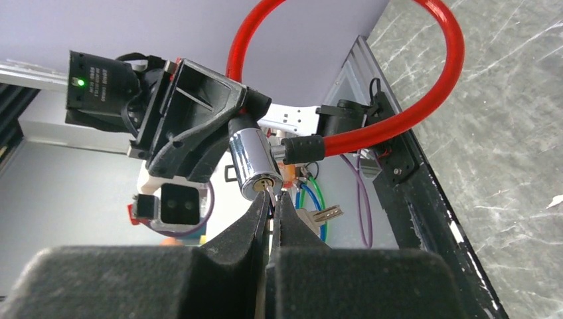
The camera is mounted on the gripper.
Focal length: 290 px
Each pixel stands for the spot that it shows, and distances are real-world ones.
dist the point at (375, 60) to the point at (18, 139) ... 131.5 in.
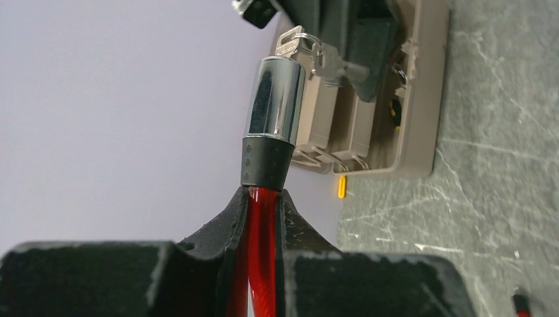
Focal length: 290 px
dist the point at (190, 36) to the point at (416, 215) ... 26.8 in.
